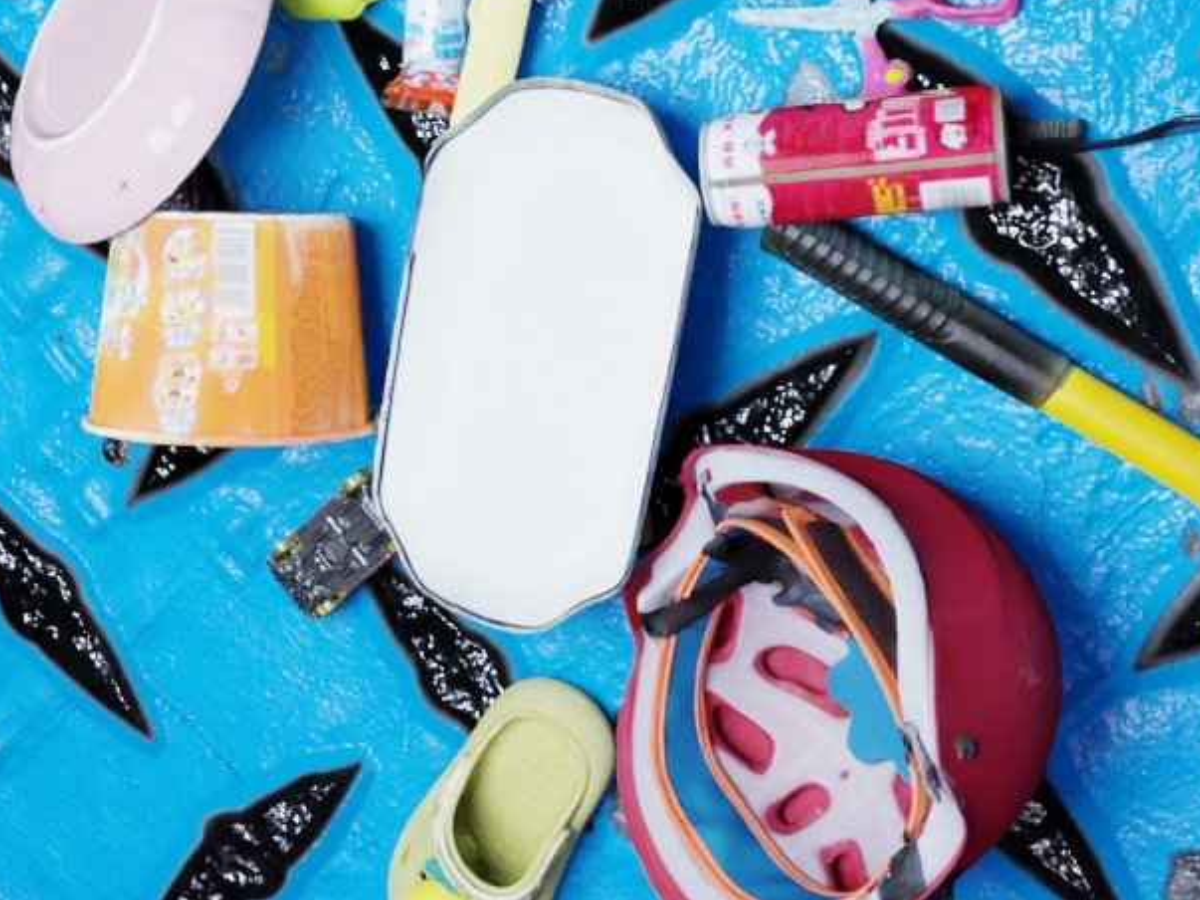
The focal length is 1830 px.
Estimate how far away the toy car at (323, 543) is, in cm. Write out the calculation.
Edge pixels: (269, 567), (371, 474)
Physical size ~ 7.5 cm
Size in pixels = sqrt((371 - 269)**2 + (567 - 474)**2) = 138 px
Depth = focal length * physical size / size in pixels = 1830 * 7.5 / 138 = 99.5 cm
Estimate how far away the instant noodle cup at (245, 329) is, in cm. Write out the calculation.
Edge pixels: (97, 329), (362, 329)
Physical size ~ 13.5 cm
Size in pixels = 362 - 97 = 265 px
Depth = focal length * physical size / size in pixels = 1830 * 13.5 / 265 = 93.2 cm
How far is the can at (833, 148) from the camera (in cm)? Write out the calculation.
Edge pixels: (698, 170), (1008, 140)
Physical size ~ 14.0 cm
Size in pixels = sqrt((1008 - 698)**2 + (170 - 140)**2) = 311 px
Depth = focal length * physical size / size in pixels = 1830 * 14.0 / 311 = 82.4 cm
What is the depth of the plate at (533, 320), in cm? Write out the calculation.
Edge pixels: (582, 82), (480, 625)
Physical size ~ 26.8 cm
Size in pixels = sqrt((582 - 480)**2 + (625 - 82)**2) = 552 px
Depth = focal length * physical size / size in pixels = 1830 * 26.8 / 552 = 88.8 cm
